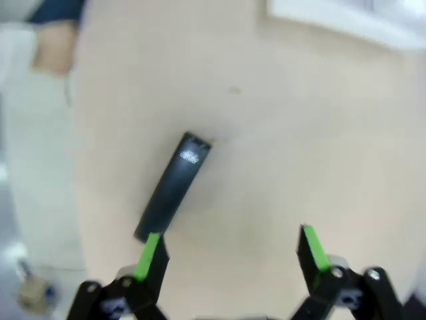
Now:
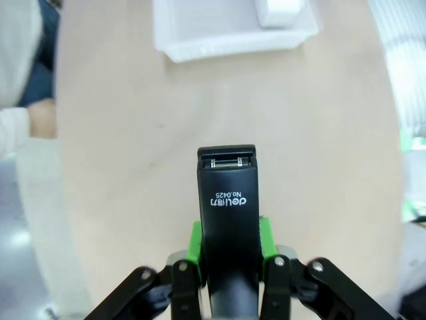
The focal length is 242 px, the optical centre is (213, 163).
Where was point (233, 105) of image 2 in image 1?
[330, 90]
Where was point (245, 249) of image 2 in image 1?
moved
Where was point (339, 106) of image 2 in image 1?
[420, 125]
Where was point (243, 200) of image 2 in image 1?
moved
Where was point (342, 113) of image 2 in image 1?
[420, 133]
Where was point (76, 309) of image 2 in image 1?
[50, 261]
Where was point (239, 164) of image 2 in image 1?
moved
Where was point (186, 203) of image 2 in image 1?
[246, 198]
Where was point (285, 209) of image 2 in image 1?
[349, 222]
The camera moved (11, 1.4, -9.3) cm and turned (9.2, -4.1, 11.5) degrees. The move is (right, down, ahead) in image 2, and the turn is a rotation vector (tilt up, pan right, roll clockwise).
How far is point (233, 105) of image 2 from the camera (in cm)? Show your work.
Match in image 1: (330, 90)
Lens distortion: too large to triangulate
Depth ≈ 34.6 cm
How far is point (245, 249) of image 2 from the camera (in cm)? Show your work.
Match in image 1: it moved, so can't triangulate
Depth ≈ 11.0 cm
